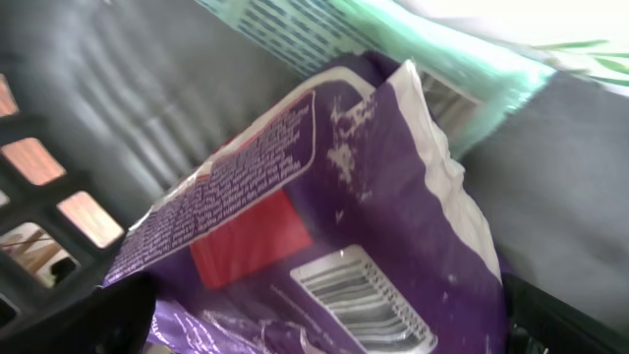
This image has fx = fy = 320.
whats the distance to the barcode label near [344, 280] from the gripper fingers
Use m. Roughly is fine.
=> 0.03
